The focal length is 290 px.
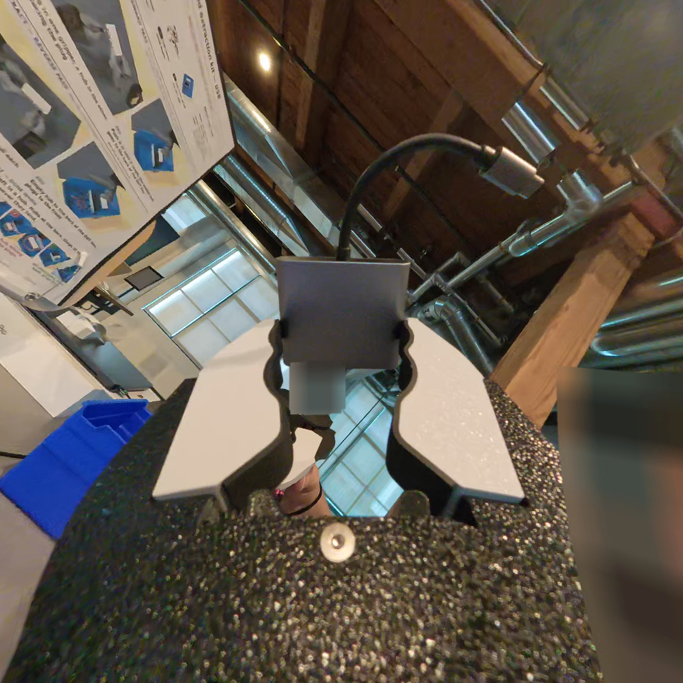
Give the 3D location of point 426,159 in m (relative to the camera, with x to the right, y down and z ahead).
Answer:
(0.668, -1.415, 2.251)

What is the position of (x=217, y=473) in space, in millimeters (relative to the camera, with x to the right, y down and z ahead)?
(-27, 29, 63)

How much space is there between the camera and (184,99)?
45.0 centimetres

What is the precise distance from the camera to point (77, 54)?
0.32m

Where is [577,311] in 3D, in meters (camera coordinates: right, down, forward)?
(0.951, -0.118, 1.158)

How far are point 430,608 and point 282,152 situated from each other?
3.71m

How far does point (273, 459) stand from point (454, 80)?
2.18 meters

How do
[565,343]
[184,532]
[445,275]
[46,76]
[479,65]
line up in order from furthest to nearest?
[445,275], [479,65], [565,343], [46,76], [184,532]

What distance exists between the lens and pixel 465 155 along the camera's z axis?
108 millimetres

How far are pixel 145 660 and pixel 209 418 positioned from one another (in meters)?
0.04

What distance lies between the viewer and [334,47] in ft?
7.81

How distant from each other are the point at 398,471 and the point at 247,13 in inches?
171.22

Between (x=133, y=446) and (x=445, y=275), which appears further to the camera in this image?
(x=445, y=275)

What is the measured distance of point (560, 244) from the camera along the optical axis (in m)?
1.95

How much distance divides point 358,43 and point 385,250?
5.492 feet

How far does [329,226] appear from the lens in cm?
314.4

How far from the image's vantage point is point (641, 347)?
54.50 inches

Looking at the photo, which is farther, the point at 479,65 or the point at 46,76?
the point at 479,65

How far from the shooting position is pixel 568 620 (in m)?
0.04

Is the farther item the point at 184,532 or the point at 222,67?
the point at 222,67

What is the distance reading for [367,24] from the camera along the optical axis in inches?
86.57

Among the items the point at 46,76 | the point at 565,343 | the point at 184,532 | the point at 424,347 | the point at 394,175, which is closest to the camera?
the point at 184,532

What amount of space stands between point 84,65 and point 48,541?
1.675 feet
